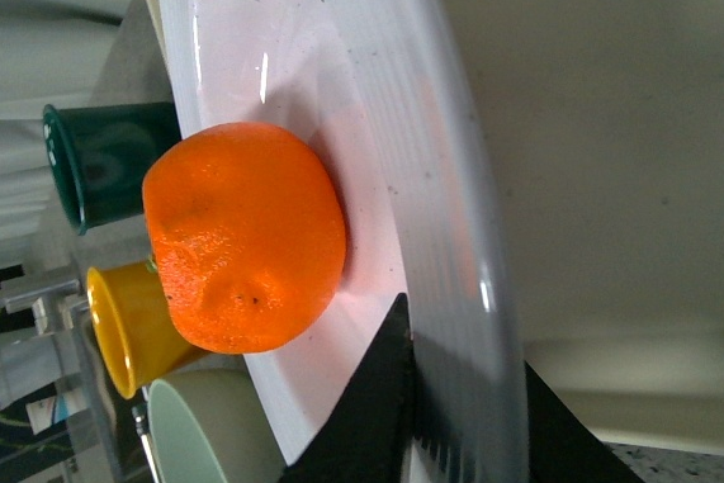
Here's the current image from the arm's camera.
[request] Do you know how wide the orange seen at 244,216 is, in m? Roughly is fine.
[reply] Approximately 0.06 m.
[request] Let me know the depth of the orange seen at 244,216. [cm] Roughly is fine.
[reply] Approximately 14 cm.
